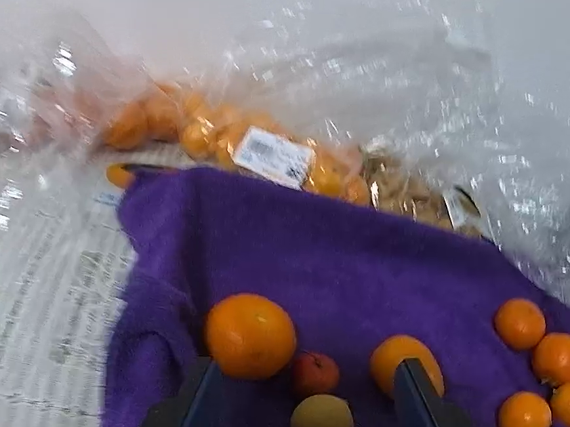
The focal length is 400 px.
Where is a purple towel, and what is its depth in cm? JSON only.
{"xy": [346, 267], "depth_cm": 27.4}
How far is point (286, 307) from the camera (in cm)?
22.5
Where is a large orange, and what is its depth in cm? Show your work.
Pixel: (250, 336)
Edges: (250, 294), (250, 379)
Size in the image = 379 − 294 = 85 px
Actual size ≈ 3.7 cm
Depth = focal length × actual size / size in the image = 400 × 3.7 / 85 = 17.4 cm
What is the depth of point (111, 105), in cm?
25.2
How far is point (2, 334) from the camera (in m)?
0.143
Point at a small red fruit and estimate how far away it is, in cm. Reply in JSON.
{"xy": [316, 373], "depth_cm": 17.6}
